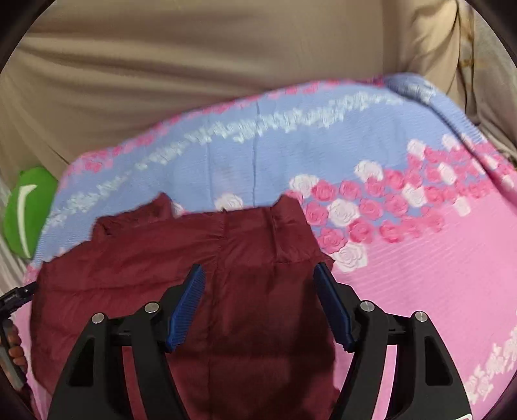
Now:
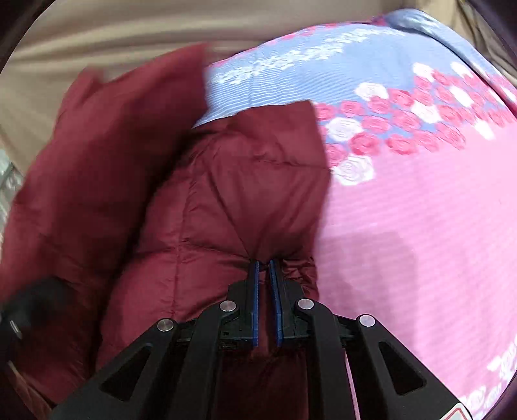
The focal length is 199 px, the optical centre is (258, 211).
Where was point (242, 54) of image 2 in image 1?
[244, 102]
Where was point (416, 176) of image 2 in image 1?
[401, 261]
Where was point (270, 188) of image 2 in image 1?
[290, 287]
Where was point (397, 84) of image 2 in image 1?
[392, 163]
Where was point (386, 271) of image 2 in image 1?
hidden
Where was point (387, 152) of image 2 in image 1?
[379, 240]
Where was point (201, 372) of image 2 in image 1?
on the gripper
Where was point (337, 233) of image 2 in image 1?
hidden
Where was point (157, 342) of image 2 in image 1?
on the gripper
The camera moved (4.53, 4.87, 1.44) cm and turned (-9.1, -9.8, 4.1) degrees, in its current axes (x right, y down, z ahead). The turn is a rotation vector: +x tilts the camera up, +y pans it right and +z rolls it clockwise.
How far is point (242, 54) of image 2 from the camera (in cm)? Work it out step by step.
Same point in image 1: (244, 102)
Lens distortion: too large to triangulate
Depth ~ 34.6 cm
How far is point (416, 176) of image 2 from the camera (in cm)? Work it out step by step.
Same point in image 1: (401, 261)
Lens distortion: too large to triangulate
Depth ~ 13.2 cm
